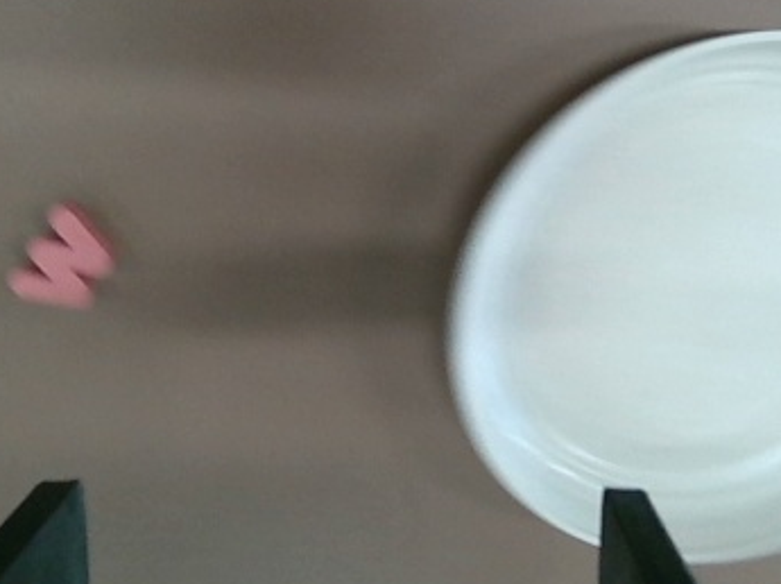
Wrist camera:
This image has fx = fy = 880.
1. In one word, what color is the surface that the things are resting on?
Brown
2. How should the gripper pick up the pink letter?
Close the fingers gently around its sides and lift it straight up.
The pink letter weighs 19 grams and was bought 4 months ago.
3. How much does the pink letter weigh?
The pink letter weighs 19 grams.
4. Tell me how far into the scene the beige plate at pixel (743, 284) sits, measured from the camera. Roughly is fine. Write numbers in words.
twelve inches
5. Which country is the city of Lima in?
Peru
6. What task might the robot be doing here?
It may be picking up the pink letter to put it on the plate.
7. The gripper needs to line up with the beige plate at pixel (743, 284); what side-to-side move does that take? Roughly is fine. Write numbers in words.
right five inches
